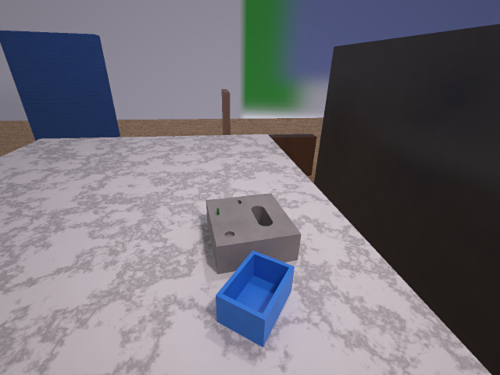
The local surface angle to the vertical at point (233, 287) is 1°.
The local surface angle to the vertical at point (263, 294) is 90°.
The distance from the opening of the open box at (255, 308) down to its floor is 4 cm.
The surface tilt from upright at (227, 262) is 0°.
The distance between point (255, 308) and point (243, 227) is 13 cm.
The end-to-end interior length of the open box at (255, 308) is 8 cm.
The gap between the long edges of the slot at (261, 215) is 3 cm.
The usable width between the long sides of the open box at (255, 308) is 5 cm.
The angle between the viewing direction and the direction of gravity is 64°.
